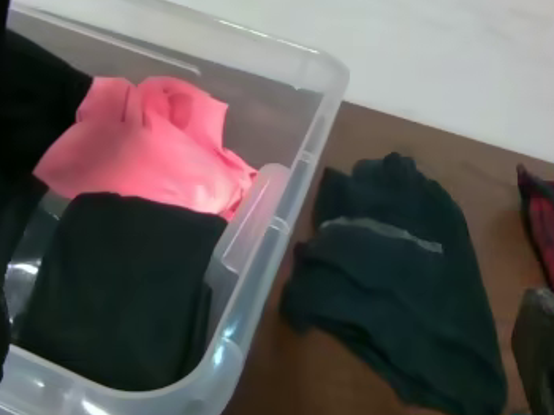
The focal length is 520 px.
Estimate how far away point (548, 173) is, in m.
0.581
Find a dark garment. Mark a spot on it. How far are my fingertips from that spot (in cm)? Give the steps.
Where the fingertips would meet: at (258, 327), depth ≈ 9.5 cm
Dark garment: at (114, 317), depth ≈ 19.2 cm
Ahead = object depth - fingertip depth = 19.2 - 9.5 = 9.7 cm
Right of the fingertips ≈ -5.4 cm
Down from the fingertips ≈ 3.2 cm
Distance = sqrt(ahead^2 + right^2 + down^2) = sqrt(9.7^2 + (-5.4)^2 + 3.2^2) = 11.6 cm
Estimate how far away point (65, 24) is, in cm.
39.5
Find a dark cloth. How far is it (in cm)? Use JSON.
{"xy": [385, 284], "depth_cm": 31.3}
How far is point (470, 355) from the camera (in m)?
0.286
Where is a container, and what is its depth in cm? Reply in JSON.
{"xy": [125, 35], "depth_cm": 39.0}
